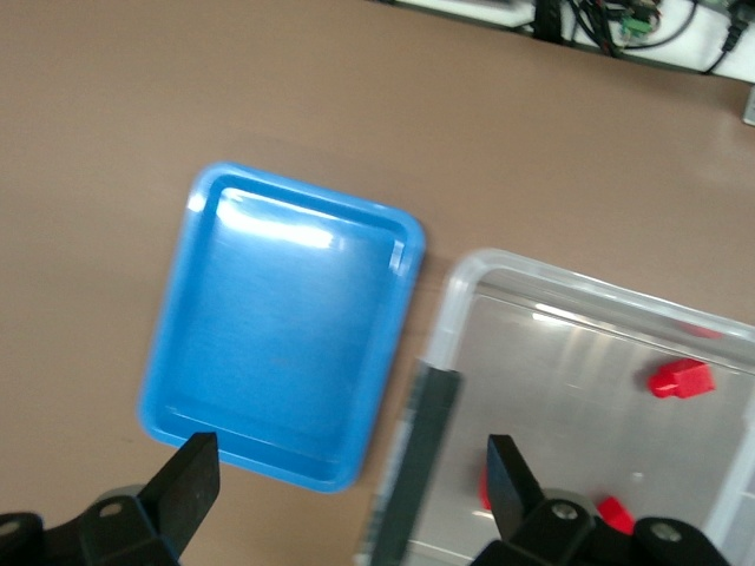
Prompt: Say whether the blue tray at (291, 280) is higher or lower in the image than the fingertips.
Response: higher

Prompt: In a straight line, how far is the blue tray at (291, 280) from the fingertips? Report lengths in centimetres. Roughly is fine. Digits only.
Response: 39

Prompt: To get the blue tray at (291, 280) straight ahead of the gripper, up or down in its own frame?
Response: up

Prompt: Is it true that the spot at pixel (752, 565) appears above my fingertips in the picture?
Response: no

